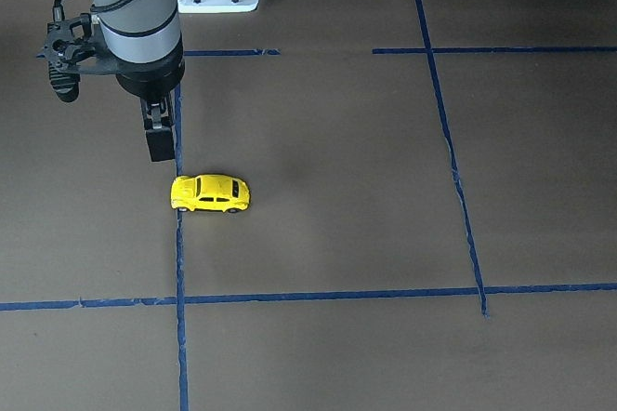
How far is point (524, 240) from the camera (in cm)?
88.8
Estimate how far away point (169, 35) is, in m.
0.60
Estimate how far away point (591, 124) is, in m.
0.97
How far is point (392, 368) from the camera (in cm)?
81.1
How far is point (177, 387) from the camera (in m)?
0.79
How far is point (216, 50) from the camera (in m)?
1.00
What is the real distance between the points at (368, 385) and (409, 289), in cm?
14.2
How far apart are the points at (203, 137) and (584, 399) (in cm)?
60.9
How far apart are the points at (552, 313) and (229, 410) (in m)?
0.45
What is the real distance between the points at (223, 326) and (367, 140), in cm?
35.4
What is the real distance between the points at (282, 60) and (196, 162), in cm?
22.4
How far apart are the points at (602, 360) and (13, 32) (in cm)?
96.1
